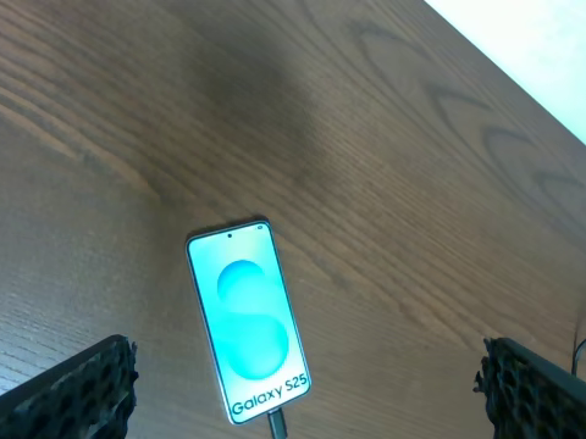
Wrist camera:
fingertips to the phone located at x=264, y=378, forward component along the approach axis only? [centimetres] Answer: 15.2cm
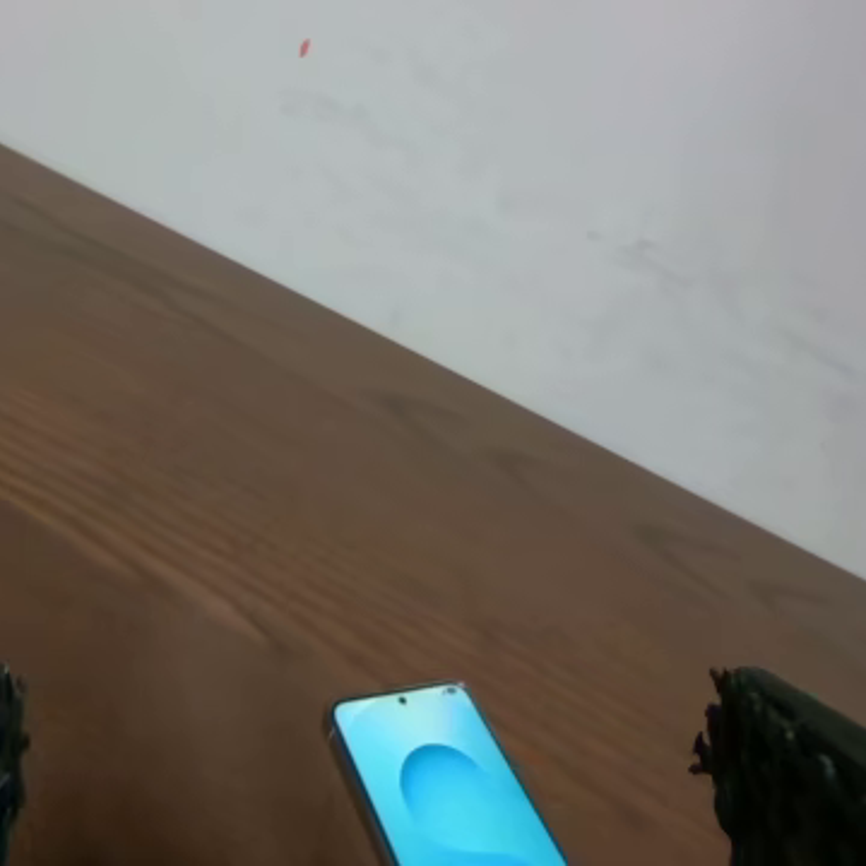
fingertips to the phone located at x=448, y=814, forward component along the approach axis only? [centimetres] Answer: 12.2cm
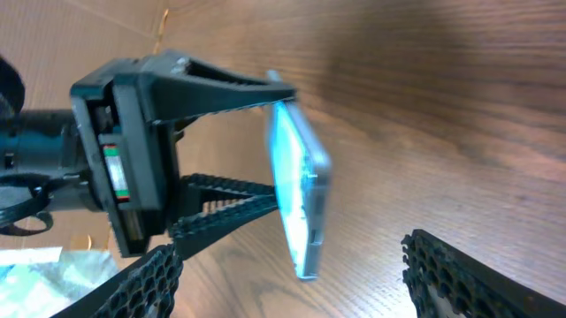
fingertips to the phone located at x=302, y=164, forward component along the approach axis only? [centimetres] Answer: 3.4cm
